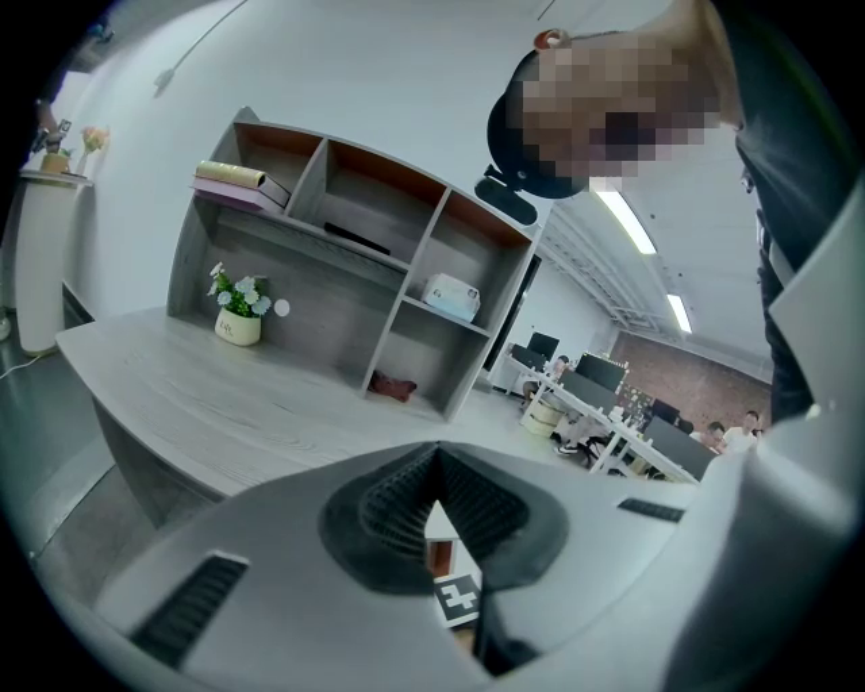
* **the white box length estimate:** 5.7 inches
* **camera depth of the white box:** 19.3 inches
